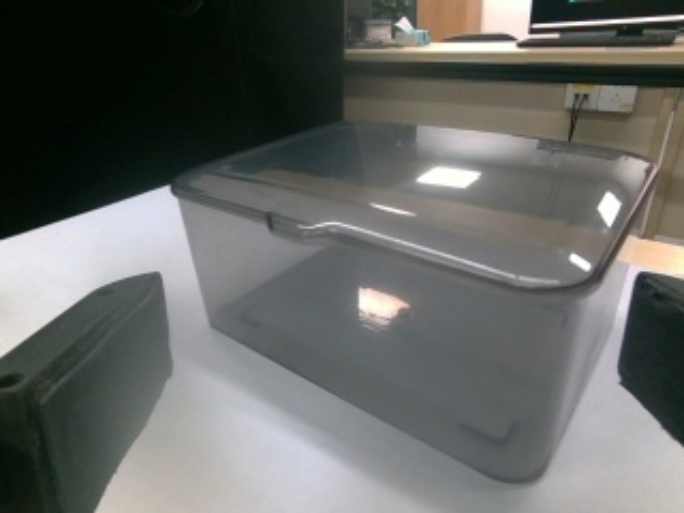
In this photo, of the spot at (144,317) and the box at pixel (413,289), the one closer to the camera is the spot at (144,317).
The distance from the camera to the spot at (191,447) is 0.226 meters.
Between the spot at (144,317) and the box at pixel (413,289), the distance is 0.126 meters.
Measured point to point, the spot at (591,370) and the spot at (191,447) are 0.209 meters apart.
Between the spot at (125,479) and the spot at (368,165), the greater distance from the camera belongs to the spot at (368,165).
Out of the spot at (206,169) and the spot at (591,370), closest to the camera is the spot at (591,370).
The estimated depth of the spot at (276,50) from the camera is 1.420 meters.
